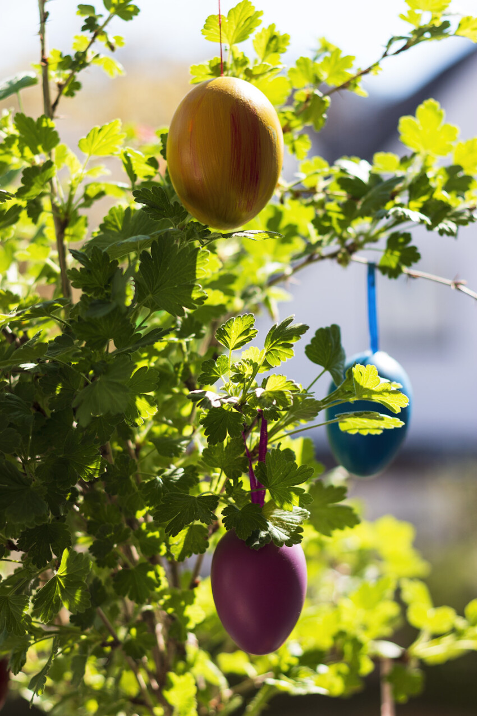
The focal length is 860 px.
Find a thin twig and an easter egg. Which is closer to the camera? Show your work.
Thin twig: at (76, 72), depth ≈ 38.8 cm
Easter egg: at (225, 153), depth ≈ 33.3 cm
Depths: 33.3 < 38.8
Answer: easter egg
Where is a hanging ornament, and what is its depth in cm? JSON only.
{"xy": [257, 582], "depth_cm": 34.4}
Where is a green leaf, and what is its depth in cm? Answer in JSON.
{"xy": [169, 277], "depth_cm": 32.4}
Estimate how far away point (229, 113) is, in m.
0.333
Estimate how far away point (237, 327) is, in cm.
33.4
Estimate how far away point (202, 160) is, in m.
0.336
